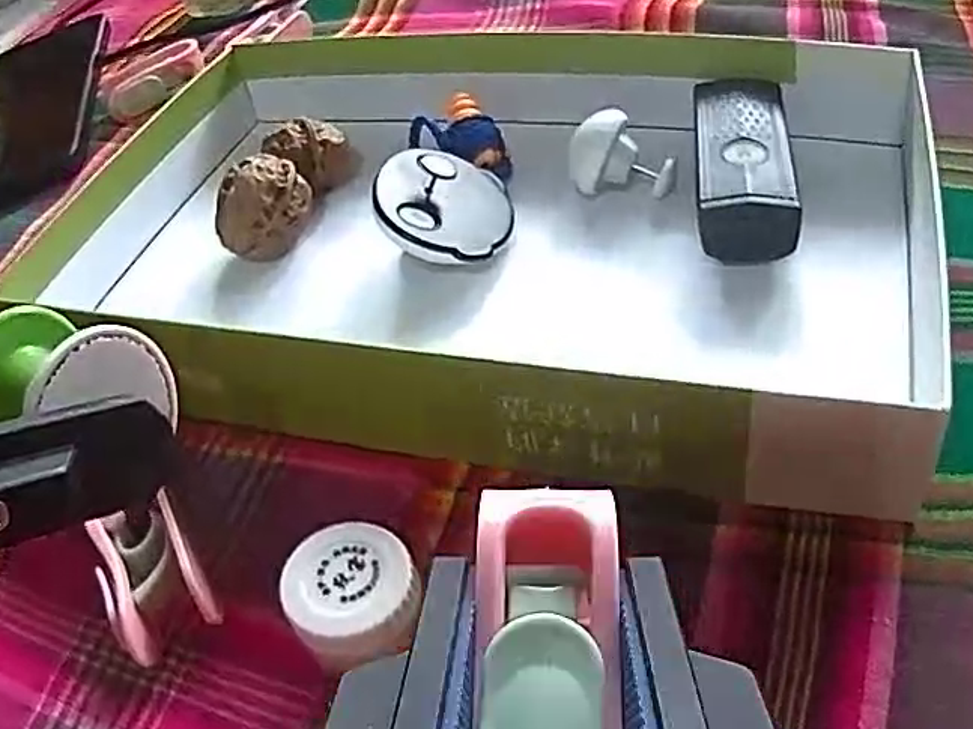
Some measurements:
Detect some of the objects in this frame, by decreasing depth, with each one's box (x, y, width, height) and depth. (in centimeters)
- walnut: [260, 117, 96, 78]; 28.2 cm
- walnut: [215, 153, 98, 109]; 26.0 cm
- white plastic knob: [568, 107, 107, 91]; 25.7 cm
- gray rectangular device: [693, 80, 109, 185]; 22.8 cm

